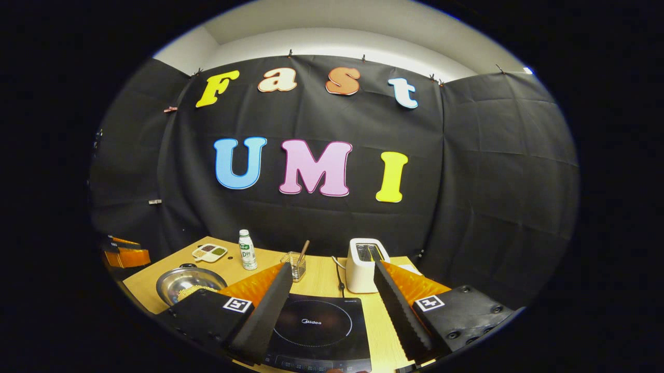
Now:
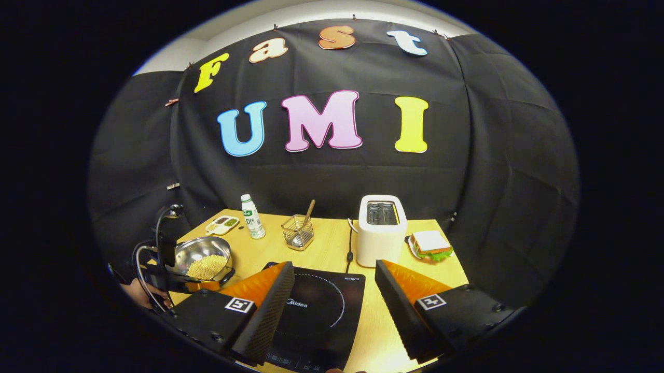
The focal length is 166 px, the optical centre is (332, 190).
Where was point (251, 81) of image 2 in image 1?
[256, 111]
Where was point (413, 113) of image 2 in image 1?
[394, 167]
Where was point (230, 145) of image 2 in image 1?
[223, 175]
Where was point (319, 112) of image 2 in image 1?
[315, 159]
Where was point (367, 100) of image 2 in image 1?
[358, 152]
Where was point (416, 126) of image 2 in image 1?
[395, 179]
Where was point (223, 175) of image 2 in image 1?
[211, 204]
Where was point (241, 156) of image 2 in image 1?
[233, 188]
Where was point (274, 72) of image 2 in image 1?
[279, 107]
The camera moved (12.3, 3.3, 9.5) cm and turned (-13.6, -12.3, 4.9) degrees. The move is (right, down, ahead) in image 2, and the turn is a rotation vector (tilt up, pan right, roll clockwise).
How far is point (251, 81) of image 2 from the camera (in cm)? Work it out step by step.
In image 1: (256, 111)
Lens distortion: too large to triangulate
Estimated depth: about 65.8 cm
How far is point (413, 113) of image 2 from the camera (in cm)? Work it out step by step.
In image 1: (394, 167)
Lens distortion: too large to triangulate
Estimated depth: about 63.5 cm
